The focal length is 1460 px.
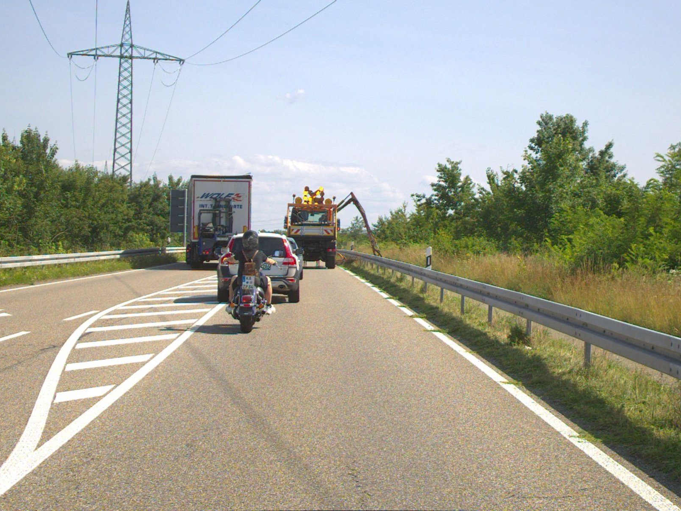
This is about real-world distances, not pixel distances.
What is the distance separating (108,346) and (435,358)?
14.6 ft

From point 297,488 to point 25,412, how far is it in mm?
4220

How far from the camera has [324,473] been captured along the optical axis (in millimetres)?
9397

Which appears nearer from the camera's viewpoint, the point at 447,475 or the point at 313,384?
the point at 447,475

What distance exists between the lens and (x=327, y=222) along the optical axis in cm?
6628

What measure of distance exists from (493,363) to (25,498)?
9853 mm

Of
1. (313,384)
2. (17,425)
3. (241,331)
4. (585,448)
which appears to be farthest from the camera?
(241,331)

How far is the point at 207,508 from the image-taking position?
8.13 meters

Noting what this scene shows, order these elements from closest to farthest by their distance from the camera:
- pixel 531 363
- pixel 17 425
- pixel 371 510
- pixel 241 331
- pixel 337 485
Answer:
pixel 371 510 → pixel 337 485 → pixel 17 425 → pixel 531 363 → pixel 241 331

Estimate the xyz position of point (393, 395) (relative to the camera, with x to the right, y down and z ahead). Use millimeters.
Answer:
(507, 1329, 13911)

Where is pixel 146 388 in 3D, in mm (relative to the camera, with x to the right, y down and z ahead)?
(-1925, 1306, 14464)

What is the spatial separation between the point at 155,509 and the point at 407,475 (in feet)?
6.32

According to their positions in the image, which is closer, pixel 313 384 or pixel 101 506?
pixel 101 506

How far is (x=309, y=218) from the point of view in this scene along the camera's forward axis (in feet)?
227

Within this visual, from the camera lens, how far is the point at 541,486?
9030 mm

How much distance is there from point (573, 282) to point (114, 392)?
21533mm

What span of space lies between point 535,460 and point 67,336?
12.0 meters

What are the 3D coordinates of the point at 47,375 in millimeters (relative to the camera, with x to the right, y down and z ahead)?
(-3092, 1262, 15425)

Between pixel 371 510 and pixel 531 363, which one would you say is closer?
pixel 371 510

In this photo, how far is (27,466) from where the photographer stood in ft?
32.2

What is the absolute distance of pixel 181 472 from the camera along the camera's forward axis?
9.37 metres

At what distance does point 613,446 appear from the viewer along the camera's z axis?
10709mm

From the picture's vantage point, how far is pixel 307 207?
2723 inches
